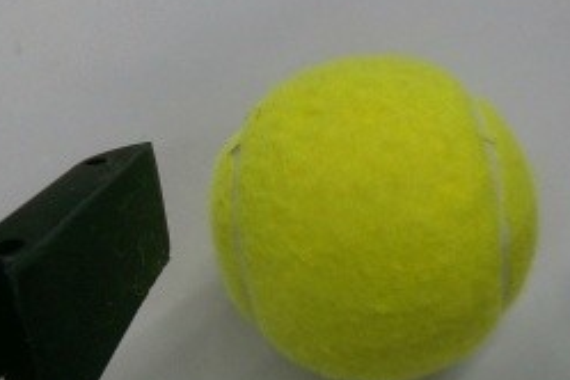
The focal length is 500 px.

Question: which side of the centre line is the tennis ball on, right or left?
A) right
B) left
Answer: A) right

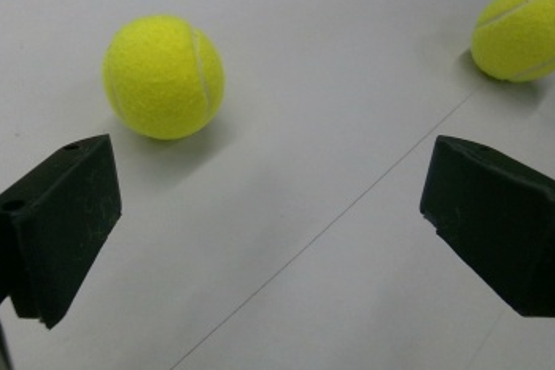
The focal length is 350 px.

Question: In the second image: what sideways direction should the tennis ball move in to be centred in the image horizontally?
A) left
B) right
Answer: B) right

